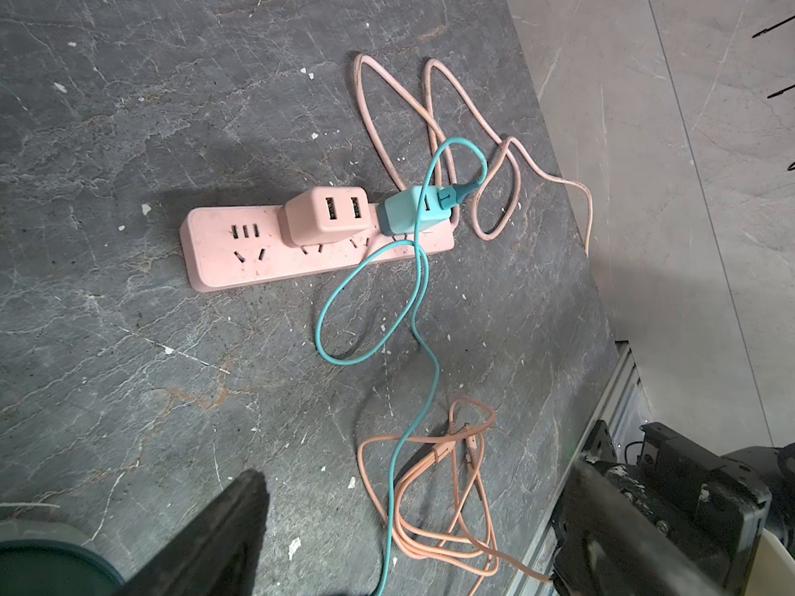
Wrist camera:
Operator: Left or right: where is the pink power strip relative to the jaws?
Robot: Left
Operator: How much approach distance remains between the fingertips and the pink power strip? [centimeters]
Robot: 14.2 cm
